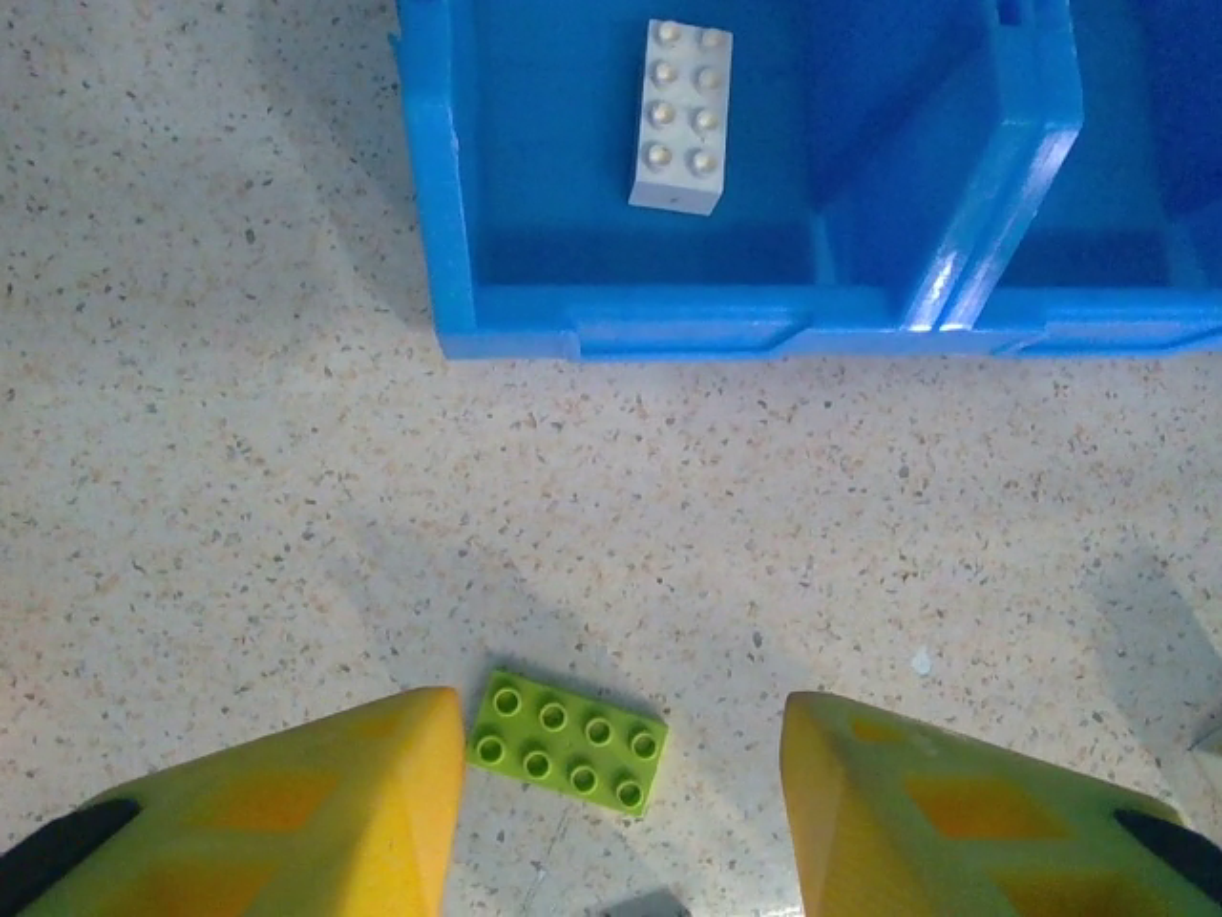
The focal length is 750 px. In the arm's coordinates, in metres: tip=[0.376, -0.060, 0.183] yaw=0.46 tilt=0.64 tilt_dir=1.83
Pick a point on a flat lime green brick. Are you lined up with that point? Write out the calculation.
Flat lime green brick: at (569, 740)
Going straight down, the gripper lands at: (551, 631)
Gap right in the picture ≈ 0.006 m
Gap up in the picture ≈ -0.035 m
Picture right, in the arm's axes = (cos(yaw), sin(yaw)) = (cos(0.46), sin(0.46)) = (0.896, 0.444)
Picture up, in the arm's axes = (-sin(yaw), cos(yaw)) = (-0.444, 0.896)
Move = gap right · picture right + gap up · picture up = 0.006 · (0.896, 0.444) + (-0.035) · (-0.444, 0.896) = (0.021, -0.029) m
New position = tip + move = (0.376, -0.060) + (0.021, -0.029) = (0.397, -0.089) m
Length of the move = √(0.021² + (-0.029)²) = 0.036 m
Lined up (within 0.02 m)? 0.036 ≥ 0.02, so no
